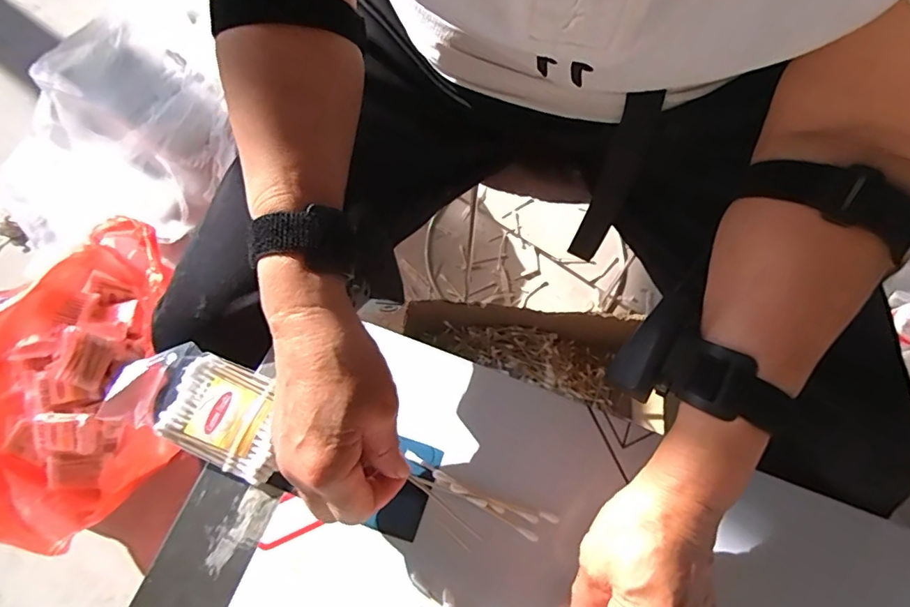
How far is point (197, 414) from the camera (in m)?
0.330
